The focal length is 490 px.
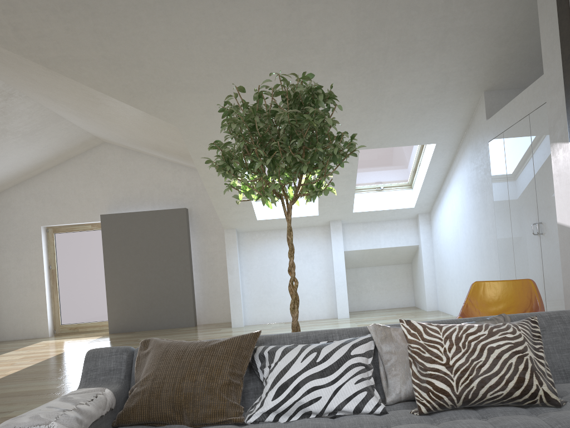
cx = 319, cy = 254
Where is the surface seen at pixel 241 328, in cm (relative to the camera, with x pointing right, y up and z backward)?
(-131, -124, -838)

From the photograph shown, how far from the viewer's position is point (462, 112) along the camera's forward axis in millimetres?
6149

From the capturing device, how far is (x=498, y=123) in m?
5.47

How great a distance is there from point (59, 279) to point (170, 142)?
441 centimetres

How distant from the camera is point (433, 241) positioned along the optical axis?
8574 mm

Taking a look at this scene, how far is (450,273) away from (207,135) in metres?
4.20

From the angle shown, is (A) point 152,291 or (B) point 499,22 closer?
(B) point 499,22

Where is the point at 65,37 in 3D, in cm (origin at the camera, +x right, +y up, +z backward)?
(-238, 203, -463)

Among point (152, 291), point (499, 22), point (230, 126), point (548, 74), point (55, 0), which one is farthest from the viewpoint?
point (152, 291)

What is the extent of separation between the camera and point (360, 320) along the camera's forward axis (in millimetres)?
8103

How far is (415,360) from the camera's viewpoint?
190cm

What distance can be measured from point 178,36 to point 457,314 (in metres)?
5.37

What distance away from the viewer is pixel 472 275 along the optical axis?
6.73m

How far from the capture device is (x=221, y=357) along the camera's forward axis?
2.01m

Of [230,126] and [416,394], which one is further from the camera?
[230,126]

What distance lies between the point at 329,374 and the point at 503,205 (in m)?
4.25

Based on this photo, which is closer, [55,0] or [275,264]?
[55,0]

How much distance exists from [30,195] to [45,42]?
5.85 meters

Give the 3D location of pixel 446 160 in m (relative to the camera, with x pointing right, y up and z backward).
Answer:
(1.84, 1.37, -7.14)

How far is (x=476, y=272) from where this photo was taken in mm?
6568

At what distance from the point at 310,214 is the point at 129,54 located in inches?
163

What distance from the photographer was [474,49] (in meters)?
5.19

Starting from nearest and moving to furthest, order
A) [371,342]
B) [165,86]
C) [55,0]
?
1. [371,342]
2. [55,0]
3. [165,86]
